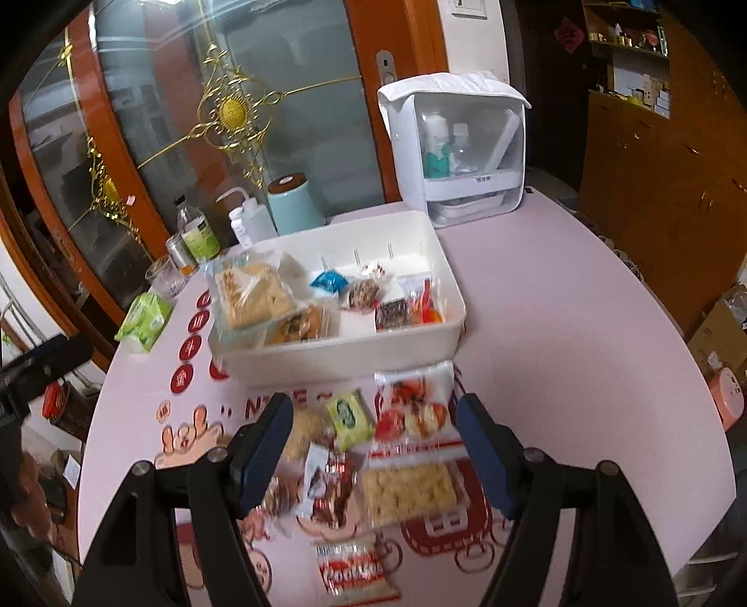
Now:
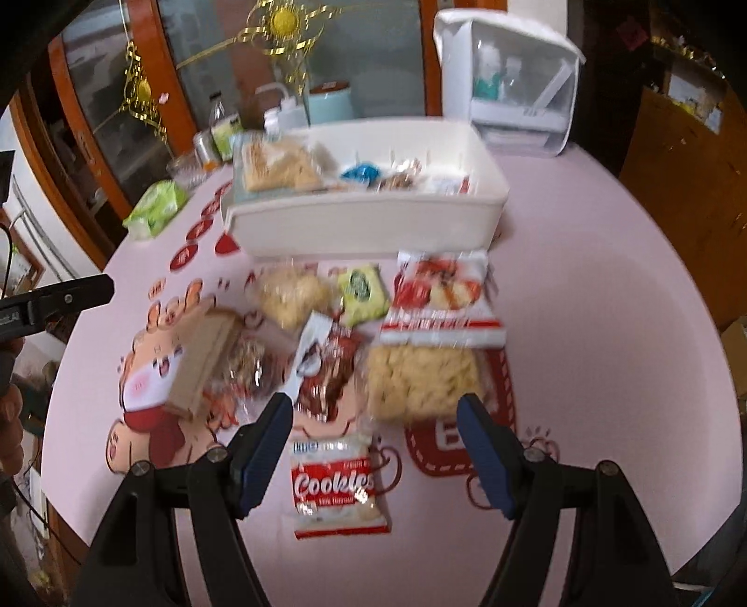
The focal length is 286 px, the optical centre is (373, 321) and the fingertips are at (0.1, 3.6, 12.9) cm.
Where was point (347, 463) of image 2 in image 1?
[359, 557]
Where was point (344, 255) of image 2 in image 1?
[328, 381]
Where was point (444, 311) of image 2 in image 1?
[417, 437]
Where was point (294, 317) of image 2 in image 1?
[296, 449]
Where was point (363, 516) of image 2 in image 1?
[378, 591]
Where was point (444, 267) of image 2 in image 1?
[414, 391]
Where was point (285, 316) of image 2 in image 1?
[289, 449]
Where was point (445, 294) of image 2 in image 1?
[416, 422]
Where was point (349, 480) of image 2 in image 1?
[363, 568]
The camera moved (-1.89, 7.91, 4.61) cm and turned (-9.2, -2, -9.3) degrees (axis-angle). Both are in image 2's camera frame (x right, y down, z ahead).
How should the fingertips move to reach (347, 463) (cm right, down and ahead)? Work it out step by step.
In image 1: (359, 557)
Lens distortion: too large to triangulate
Depth by eye: about 18.1 cm
Right of the camera: about -1.9 cm
Down from the camera: about 9.9 cm
Offset = (right, down, depth) - fingertips = (-1.9, 9.9, 18.1) - (0.1, 3.6, 12.9) = (-2.0, 6.3, 5.2) cm
Would closing now pinch that exact spot? no
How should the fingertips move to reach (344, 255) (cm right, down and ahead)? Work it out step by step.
In image 1: (328, 381)
Lens distortion: small
Without the rotation = (328, 381) rotated by (9.2, 2, 9.3) degrees = (334, 327)
Disparity in y = 327 - 255 = 72 px
Pixels from centre = 327 - 321 = 6 px
Depth = (focal length * move down - pixels from centre * move ahead) / disparity = (286 * 7.91 - 6 * 4.61) / 72 = (2262.26 - 27.66) / 72 = 2234.6 / 72 = 31.0 cm
Right of the camera: about -3.3 cm
Down from the camera: about -7.3 cm
Offset = (right, down, depth) - fingertips = (-3.3, -7.3, 31.0) - (0.1, 3.6, 12.9) = (-3.4, -10.9, 18.1) cm
Would closing now pinch that exact spot? no
